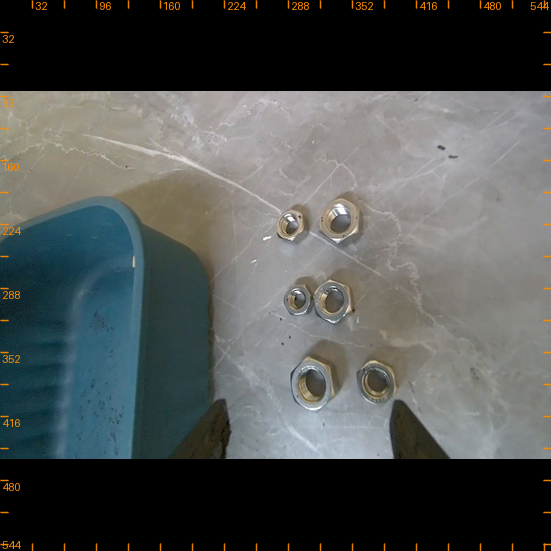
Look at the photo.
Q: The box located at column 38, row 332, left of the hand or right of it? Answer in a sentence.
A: With respect to the fingers, the box located at column 38, row 332 is located on the left.
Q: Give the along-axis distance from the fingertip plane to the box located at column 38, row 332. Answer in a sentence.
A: The axial distance from the jaws to the box located at column 38, row 332 is 9.8cm.
